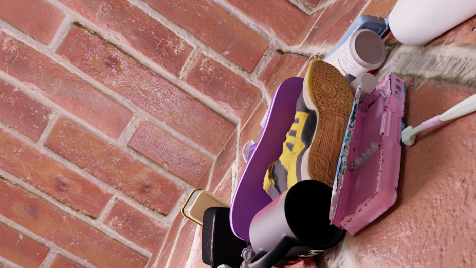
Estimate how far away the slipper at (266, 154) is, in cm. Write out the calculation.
Edges: (300, 77), (237, 236)
Physical size across the view ≈ 27.6 cm
Apparent size = sqrt((300 - 237)^2 + (236 - 77)^2) = 171 px
Focal length ≈ 470 px
Depth = focal length * physical size / apparent size = 470 * 27.6 / 171 = 75.9 cm
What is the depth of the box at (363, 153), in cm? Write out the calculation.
Edges: (377, 84), (358, 231)
Physical size across the view ≈ 17.6 cm
Apparent size = sqrt((377 - 358)^2 + (231 - 84)^2) = 148 px
Depth = focal length * physical size / apparent size = 470 * 17.6 / 148 = 55.9 cm
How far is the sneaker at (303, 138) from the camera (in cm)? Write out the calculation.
Edges: (328, 63), (272, 199)
Physical size across the view ≈ 21.4 cm
Apparent size = sqrt((328 - 272)^2 + (199 - 63)^2) = 147 px
Depth = focal length * physical size / apparent size = 470 * 21.4 / 147 = 68.4 cm
